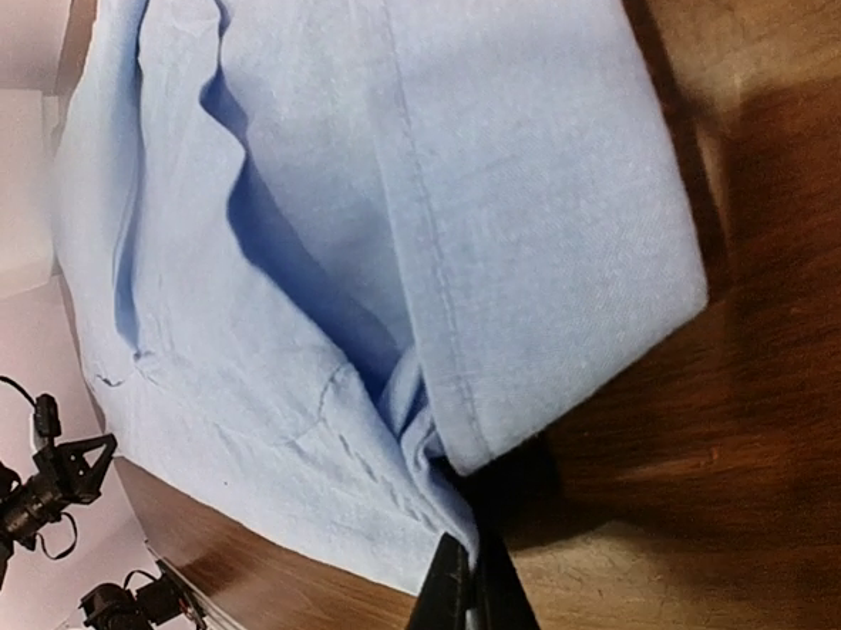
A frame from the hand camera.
please estimate depth for the cloth seen at (374, 222)
Measure in cm.
10.5 centimetres
Move the jaws to point at the cloth seen at (374, 222): how far each way in cm?
2.1 centimetres left and 6.0 centimetres up
